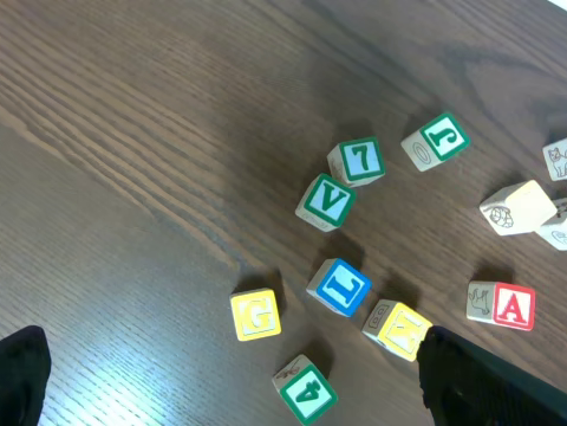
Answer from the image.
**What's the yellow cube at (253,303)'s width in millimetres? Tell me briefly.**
The yellow cube at (253,303): about 30mm.

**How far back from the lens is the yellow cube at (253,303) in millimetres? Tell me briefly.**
Depth: 263mm.

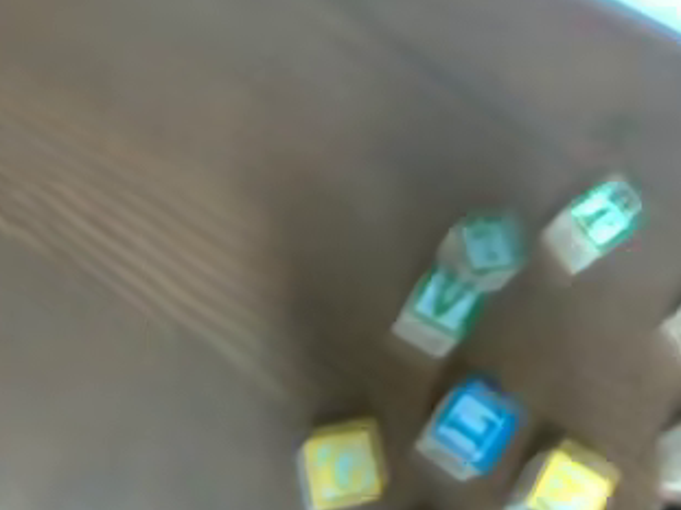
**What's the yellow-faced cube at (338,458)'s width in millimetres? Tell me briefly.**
The yellow-faced cube at (338,458): about 36mm.

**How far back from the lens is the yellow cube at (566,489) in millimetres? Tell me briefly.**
Depth: 320mm.

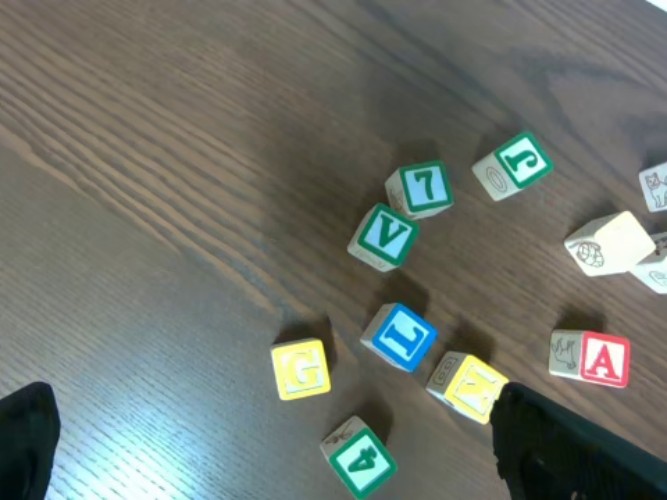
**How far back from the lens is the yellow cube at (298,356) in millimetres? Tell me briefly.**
Depth: 263mm.

